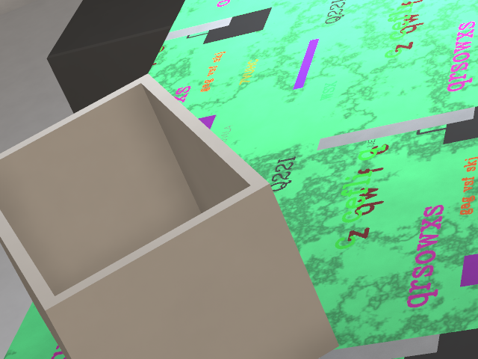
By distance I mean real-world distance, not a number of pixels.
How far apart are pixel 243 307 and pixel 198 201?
0.926 ft

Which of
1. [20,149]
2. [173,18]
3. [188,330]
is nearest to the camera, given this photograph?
[188,330]

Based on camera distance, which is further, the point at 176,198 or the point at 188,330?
the point at 176,198

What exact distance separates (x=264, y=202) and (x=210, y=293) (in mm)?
85

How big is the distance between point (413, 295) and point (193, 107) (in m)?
0.531

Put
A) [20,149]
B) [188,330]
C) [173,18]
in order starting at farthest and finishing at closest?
1. [173,18]
2. [20,149]
3. [188,330]

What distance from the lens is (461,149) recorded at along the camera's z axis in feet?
4.670

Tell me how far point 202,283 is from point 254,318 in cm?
6.0

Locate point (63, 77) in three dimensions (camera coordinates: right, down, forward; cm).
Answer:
(-37.3, -21.6, 311.7)

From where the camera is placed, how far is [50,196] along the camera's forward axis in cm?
140.7

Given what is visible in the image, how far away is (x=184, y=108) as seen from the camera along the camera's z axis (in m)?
1.321

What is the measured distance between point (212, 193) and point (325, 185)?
155 mm

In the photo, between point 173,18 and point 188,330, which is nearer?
point 188,330

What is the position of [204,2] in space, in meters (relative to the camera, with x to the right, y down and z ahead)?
(-0.046, -0.235, 1.962)

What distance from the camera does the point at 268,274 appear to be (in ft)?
3.887

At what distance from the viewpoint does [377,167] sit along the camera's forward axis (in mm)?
1451

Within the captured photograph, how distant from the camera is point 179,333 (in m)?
1.173

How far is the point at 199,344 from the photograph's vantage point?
1.183 metres

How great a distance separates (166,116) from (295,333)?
263mm

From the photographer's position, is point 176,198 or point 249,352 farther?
point 176,198

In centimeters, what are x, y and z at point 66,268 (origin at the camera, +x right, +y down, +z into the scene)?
(-16.9, 8.7, 144.0)

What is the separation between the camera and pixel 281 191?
4.863 feet

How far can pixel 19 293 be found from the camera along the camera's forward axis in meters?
3.231
